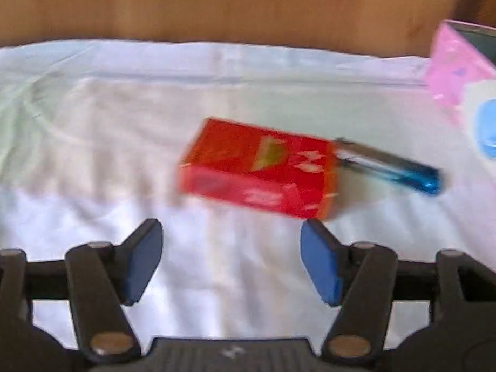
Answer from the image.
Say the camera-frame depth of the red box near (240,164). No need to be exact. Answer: That's 23 cm.
